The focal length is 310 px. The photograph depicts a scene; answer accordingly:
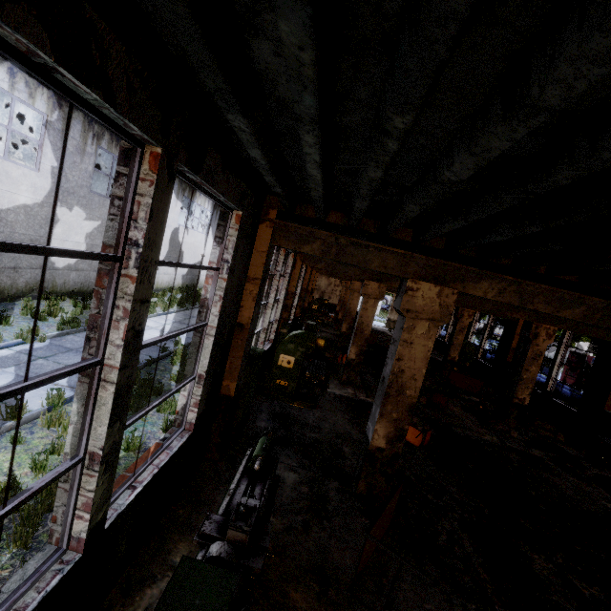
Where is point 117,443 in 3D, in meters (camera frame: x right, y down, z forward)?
(-1.54, 1.14, 2.52)

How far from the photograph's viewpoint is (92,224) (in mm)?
14305

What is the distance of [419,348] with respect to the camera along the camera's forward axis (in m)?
5.05

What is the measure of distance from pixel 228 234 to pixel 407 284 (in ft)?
9.49

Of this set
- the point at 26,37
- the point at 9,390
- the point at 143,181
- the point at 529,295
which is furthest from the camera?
the point at 529,295

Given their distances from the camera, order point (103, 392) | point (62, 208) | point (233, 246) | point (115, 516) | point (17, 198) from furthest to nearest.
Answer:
point (62, 208) → point (17, 198) → point (233, 246) → point (115, 516) → point (103, 392)

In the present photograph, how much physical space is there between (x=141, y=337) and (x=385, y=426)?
422 cm

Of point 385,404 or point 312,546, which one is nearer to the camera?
point 312,546

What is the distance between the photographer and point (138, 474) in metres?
3.31

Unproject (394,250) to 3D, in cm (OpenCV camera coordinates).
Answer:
(143, -88, 490)

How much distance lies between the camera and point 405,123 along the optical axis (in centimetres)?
166

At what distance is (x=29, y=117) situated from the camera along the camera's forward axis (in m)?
18.1

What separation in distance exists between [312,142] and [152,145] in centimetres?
112

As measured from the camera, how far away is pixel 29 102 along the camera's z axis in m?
10.4

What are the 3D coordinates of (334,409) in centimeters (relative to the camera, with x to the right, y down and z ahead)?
(85, 303, 894)

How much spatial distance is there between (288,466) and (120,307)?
479 cm

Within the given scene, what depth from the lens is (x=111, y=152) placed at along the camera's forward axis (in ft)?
47.1

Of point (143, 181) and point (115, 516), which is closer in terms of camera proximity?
point (143, 181)

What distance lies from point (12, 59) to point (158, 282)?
21893mm

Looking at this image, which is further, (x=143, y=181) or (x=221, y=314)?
(x=221, y=314)

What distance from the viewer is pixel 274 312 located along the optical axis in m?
10.5

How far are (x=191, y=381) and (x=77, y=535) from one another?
193 centimetres

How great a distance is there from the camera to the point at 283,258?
839cm
